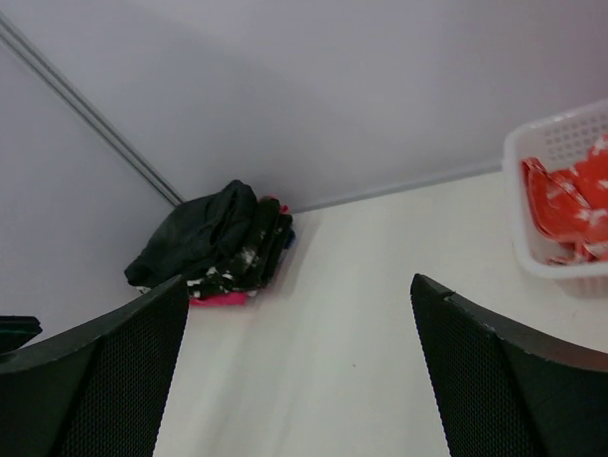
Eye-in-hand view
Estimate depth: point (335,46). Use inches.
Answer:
24.3 inches
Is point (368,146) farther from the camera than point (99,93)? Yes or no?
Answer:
No
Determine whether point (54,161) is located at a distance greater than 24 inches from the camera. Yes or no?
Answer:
Yes
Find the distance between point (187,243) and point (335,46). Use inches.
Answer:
17.6 inches
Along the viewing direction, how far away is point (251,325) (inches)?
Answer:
28.9 inches
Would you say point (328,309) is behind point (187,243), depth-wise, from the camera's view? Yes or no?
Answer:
No
